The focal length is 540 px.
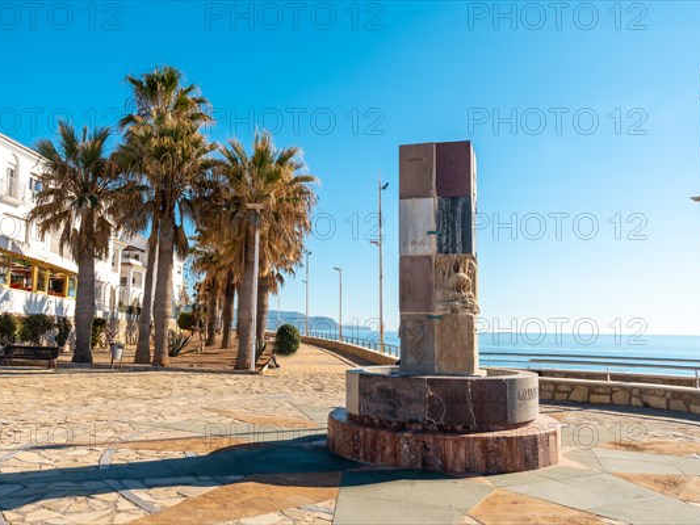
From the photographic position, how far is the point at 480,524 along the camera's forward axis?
4684mm

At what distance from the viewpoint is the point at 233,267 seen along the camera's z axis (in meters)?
25.9

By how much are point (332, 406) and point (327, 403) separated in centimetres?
52

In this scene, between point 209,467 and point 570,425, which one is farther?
point 570,425

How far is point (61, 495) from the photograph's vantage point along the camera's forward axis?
523 cm

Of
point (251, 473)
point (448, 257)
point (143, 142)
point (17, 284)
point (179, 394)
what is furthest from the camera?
point (17, 284)

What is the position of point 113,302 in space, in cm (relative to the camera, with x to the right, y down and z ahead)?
(-1630, 276, 3708)

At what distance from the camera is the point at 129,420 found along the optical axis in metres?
9.70

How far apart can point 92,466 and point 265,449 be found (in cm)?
222

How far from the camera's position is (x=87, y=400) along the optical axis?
40.6 feet

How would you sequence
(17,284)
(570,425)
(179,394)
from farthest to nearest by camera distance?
(17,284)
(179,394)
(570,425)

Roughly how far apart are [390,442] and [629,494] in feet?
8.35

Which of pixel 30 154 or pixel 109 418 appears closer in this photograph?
pixel 109 418

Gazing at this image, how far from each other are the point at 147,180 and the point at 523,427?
19091 mm

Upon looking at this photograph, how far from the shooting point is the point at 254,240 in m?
22.4

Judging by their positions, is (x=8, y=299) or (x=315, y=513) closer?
(x=315, y=513)

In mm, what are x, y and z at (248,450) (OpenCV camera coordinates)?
(-1388, 2585, 7434)

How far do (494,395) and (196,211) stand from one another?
1852cm

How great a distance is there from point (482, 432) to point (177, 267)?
204 ft

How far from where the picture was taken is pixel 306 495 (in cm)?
547

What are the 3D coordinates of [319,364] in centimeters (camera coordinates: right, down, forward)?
(-144, 485, 2591)

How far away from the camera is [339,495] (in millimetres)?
5452

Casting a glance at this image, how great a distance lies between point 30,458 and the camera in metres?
6.66
